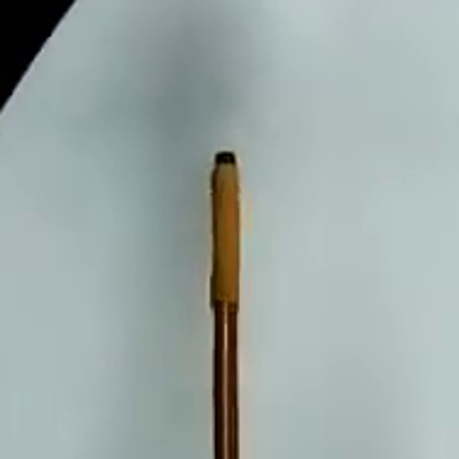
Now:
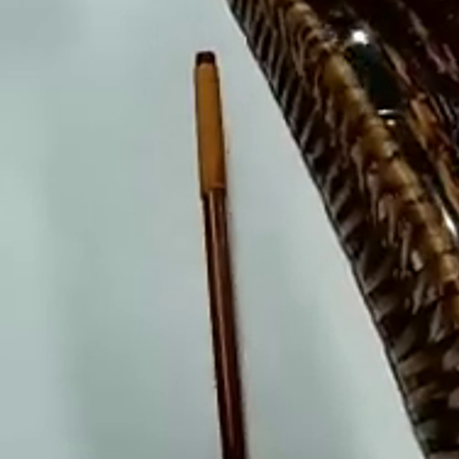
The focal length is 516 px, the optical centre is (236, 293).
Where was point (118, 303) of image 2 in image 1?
out of view
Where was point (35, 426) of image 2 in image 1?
out of view
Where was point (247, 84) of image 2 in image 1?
out of view
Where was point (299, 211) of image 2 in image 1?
out of view
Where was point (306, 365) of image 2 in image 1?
out of view
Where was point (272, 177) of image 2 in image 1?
out of view
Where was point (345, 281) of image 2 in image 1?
out of view
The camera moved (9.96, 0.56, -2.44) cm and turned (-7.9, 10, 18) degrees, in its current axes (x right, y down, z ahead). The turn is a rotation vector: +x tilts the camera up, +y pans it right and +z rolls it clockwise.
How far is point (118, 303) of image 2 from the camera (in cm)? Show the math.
In image 1: out of view, so can't triangulate
Depth by eye ≈ 16.6 cm
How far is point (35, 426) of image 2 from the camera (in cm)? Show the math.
In image 1: out of view, so can't triangulate
Depth by eye ≈ 15.0 cm
